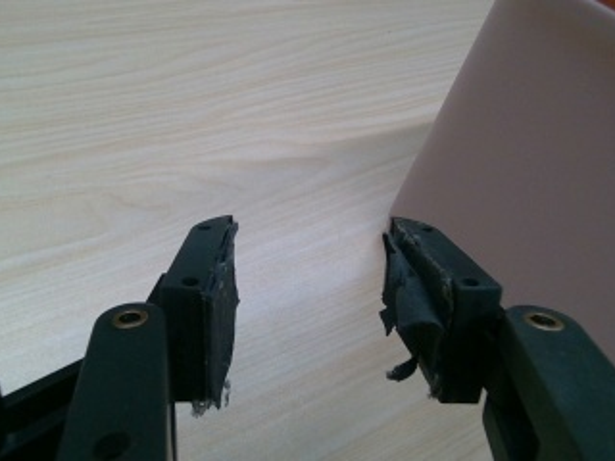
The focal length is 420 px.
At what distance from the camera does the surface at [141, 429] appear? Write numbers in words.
five centimetres
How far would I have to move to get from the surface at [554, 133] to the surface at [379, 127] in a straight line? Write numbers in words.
sixteen centimetres
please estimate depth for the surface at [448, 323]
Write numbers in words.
eight centimetres
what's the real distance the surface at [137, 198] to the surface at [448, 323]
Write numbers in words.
seventeen centimetres
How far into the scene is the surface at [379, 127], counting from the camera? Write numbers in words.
twenty-seven centimetres
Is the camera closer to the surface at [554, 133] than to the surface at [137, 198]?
yes
